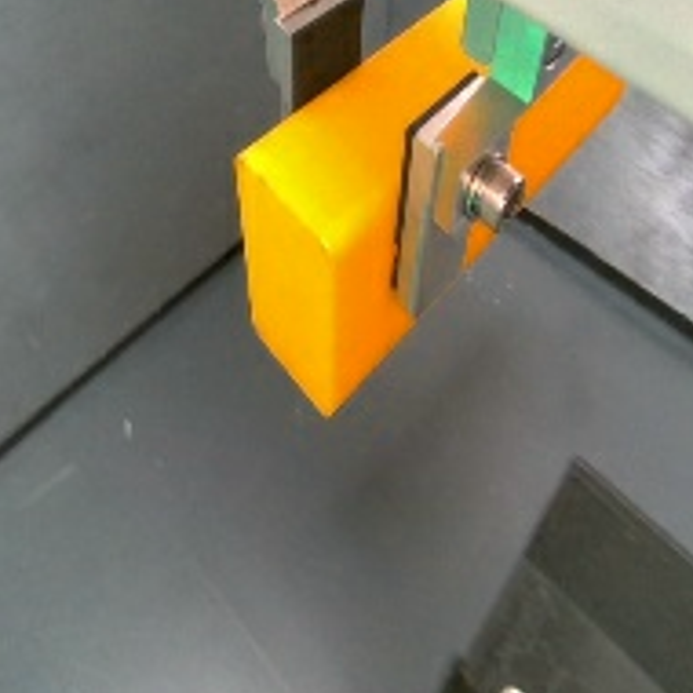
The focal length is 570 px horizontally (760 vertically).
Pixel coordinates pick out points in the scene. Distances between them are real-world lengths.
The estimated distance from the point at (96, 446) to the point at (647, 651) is 26 cm.
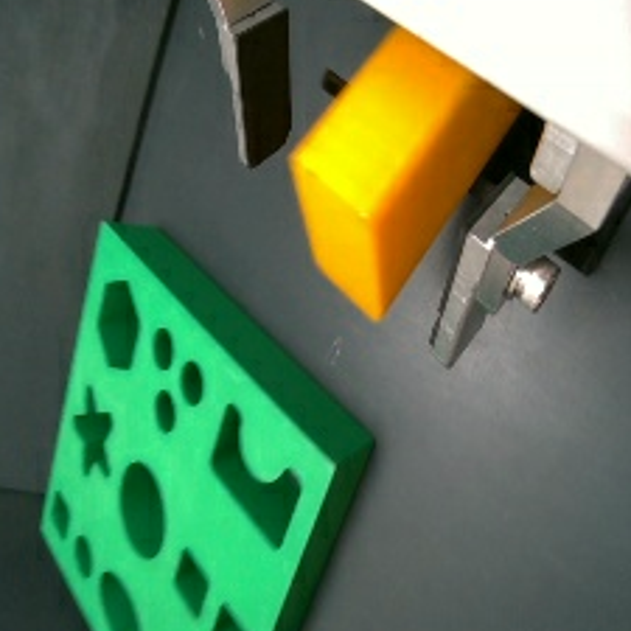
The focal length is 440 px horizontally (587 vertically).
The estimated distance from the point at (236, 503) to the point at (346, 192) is 19 cm.
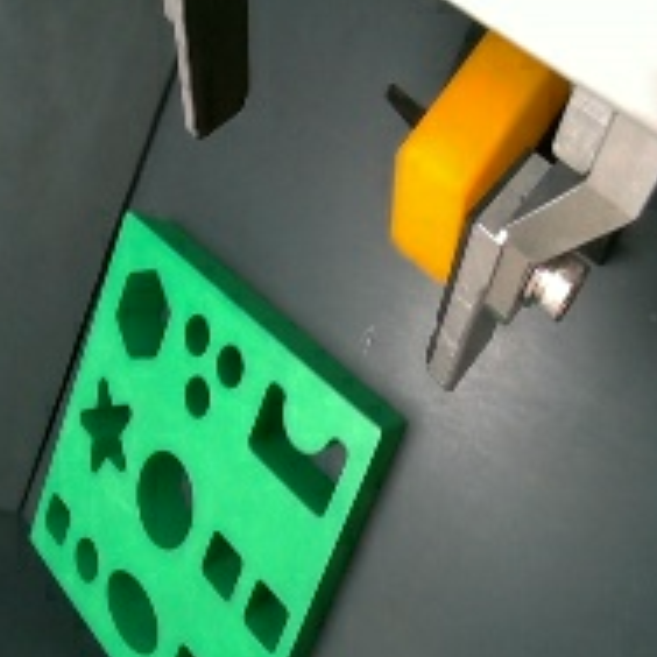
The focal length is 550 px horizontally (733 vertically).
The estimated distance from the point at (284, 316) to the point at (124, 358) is 12 cm.
